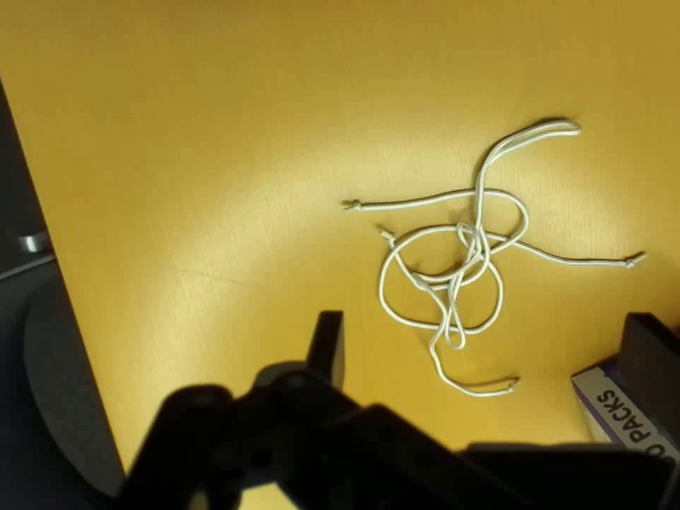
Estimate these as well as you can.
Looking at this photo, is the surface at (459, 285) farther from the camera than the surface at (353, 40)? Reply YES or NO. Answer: YES
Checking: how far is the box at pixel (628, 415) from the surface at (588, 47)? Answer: 17.3 inches
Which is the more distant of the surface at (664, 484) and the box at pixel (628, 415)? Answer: the box at pixel (628, 415)
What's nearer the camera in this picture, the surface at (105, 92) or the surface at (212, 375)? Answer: the surface at (105, 92)
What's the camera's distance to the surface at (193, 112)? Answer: 21.9 inches
